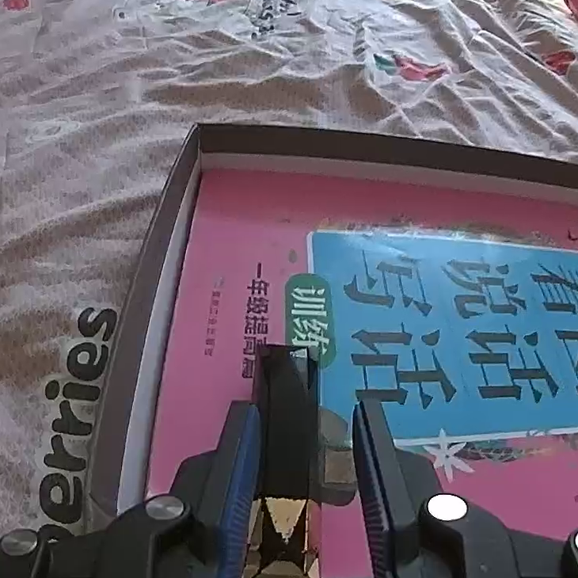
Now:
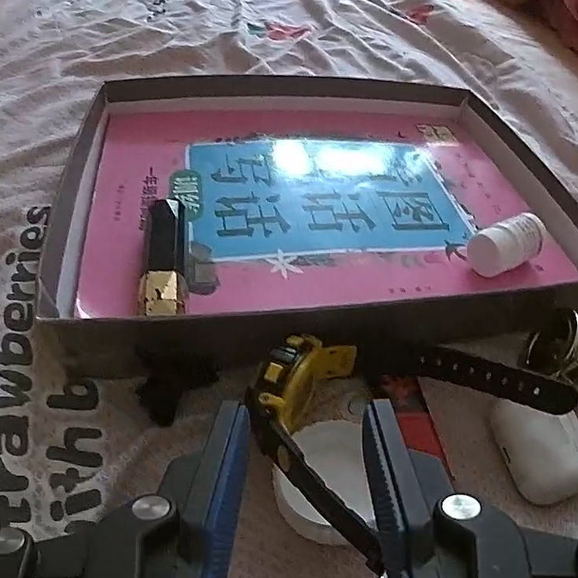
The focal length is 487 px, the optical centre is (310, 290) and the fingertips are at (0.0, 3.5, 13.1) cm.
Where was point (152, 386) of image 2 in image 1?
out of view
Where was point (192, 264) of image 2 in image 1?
[323, 452]
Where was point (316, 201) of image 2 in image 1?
[486, 346]
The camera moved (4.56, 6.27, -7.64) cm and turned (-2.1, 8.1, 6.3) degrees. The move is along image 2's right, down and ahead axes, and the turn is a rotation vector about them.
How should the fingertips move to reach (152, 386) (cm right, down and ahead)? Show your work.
Match in image 1: out of view, so can't triangulate
Depth ≈ 18.7 cm
Right of the camera ≈ -6.4 cm
Down from the camera ≈ 3.9 cm
Offset = (right, down, depth) − fingertips = (-6.4, 3.9, 18.7) − (0.0, 3.5, 13.1) = (-6.4, 0.4, 5.6) cm
If I closed now, would that point be between the fingertips? no
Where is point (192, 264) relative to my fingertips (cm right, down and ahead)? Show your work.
Match in image 1: (323, 452)
Lens distortion: small
Without the rotation = (323, 452) rotated by (2.1, -8.1, -6.3) degrees = (271, 434)
Disparity in y = 434 − 264 = 170 px
Pixels from centre = 434 − 290 = 144 px
Depth = (focal length × move down − pixels from centre × move ahead) ÷ disparity = (487 × 6.27 − 144 × (-7.64)) ÷ 170 = (3053.49 − (-1100.16)) ÷ 170 = 4153.65 ÷ 170 = 24.4 cm
Right of the camera ≈ -6.1 cm
Down from the camera ≈ -1.4 cm
Offset = (right, down, depth) − fingertips = (-6.1, -1.4, 24.4) − (0.0, 3.5, 13.1) = (-6.1, -4.9, 11.3) cm
If I closed now, would that point be between the fingertips? no
